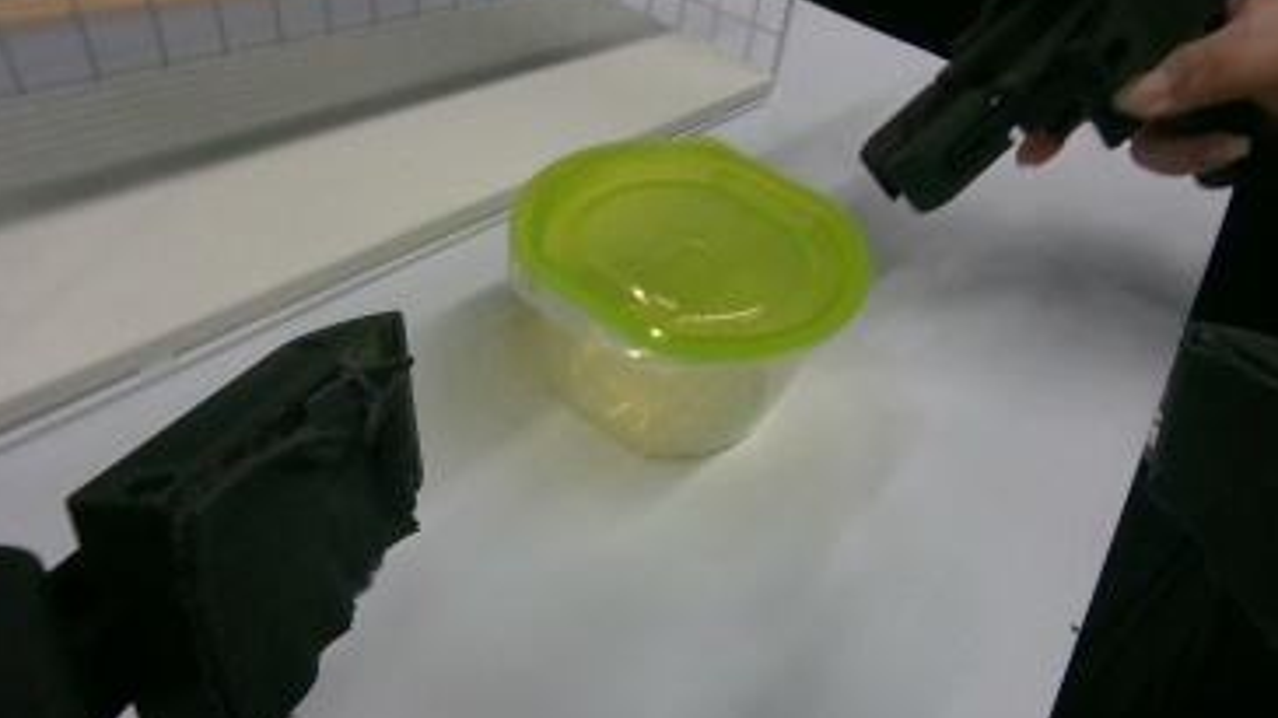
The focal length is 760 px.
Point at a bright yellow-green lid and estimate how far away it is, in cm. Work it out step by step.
Position in the image: (691, 246)
Edges: (541, 175), (841, 325)
Apparent span = sqrt((841 - 541)**2 + (325 - 175)**2) = 335 px
True span ~ 10.0 cm
Depth = focal length * true span / apparent span = 760 * 10.0 / 335 = 22.7 cm
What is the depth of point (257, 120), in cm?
31.0
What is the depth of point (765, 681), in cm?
19.1
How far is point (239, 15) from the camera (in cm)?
40.0
